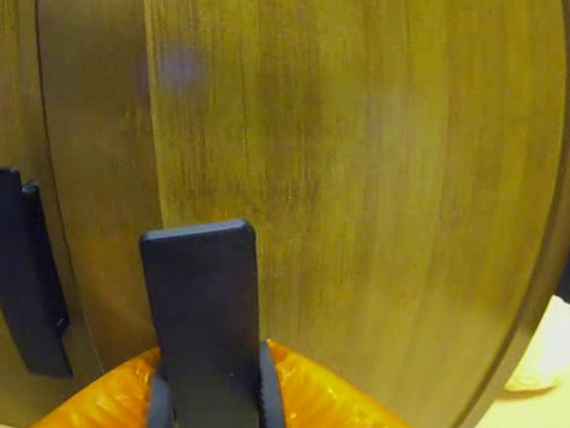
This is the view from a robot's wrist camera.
Q: How far is point (67, 124) from me, looking through this camera?
1: 10.8 cm 2: 20.6 cm
A: 1
Q: How far away from the viewer does point (373, 264) sit?
1: 8.4 cm 2: 39.1 cm 3: 18.2 cm
A: 3
Q: Looking at this photo, what's the depth of point (399, 53)?
1: 13.9 cm 2: 27.1 cm
A: 1
Q: camera to point (116, 423) distance pls
1: 30.6 cm 2: 16.3 cm 3: 8.7 cm 4: 4.6 cm
A: 3
